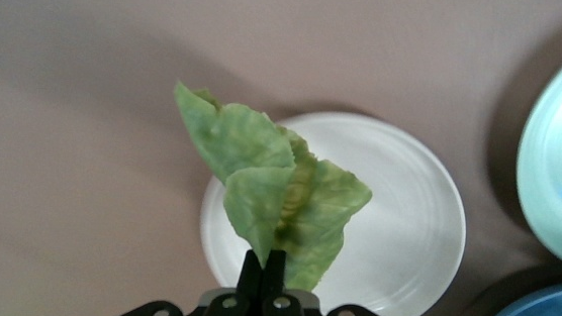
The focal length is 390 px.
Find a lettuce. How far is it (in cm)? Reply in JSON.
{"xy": [290, 201], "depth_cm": 15.9}
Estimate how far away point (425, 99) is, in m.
0.281
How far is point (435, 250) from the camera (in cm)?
30.0
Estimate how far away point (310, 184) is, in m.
0.161
